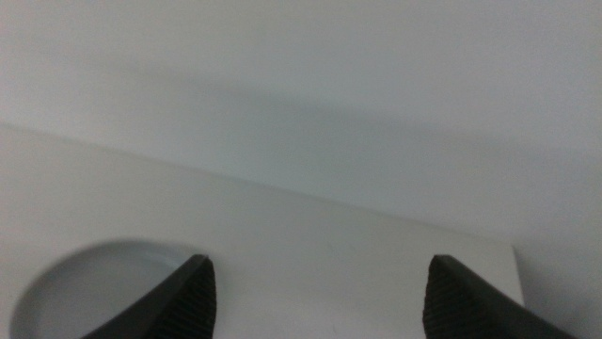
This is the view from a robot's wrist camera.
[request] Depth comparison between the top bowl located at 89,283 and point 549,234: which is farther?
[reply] point 549,234
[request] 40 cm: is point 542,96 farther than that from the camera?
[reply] Yep
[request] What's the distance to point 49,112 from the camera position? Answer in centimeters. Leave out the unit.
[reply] 71.8
